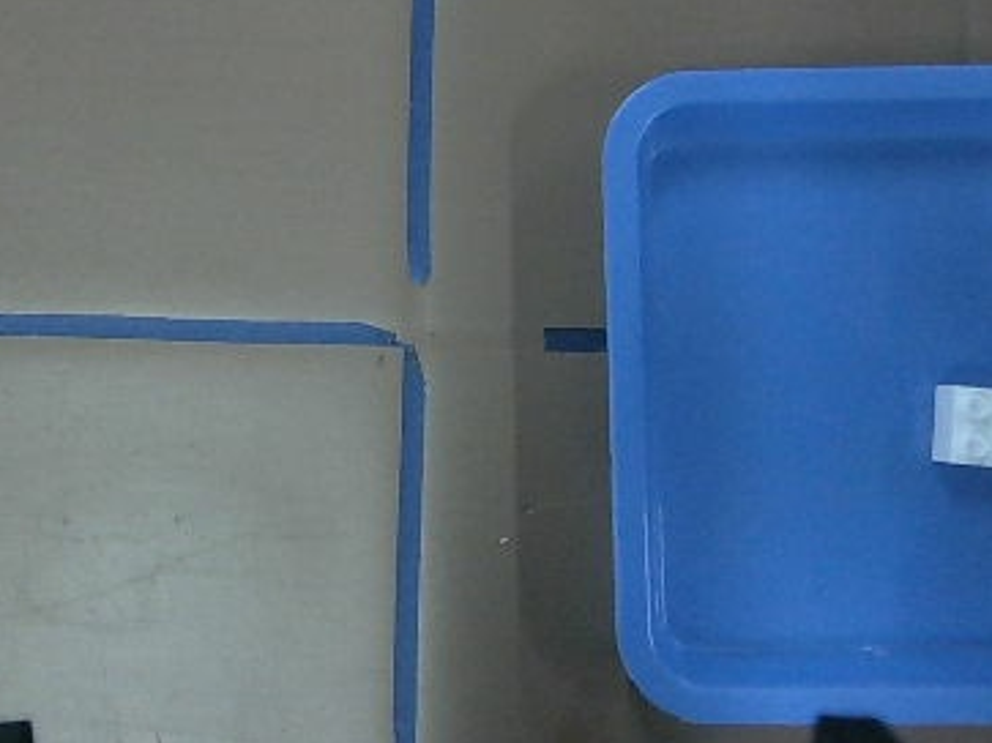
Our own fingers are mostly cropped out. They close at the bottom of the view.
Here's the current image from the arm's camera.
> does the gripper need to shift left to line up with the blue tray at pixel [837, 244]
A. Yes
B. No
B
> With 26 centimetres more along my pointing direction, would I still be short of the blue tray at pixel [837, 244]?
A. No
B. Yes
B
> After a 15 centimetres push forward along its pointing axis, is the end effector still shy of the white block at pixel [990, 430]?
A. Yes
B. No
A
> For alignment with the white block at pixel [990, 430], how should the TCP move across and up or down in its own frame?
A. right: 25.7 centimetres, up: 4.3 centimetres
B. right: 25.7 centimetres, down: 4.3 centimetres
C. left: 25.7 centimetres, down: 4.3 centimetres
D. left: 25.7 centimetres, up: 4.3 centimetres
B
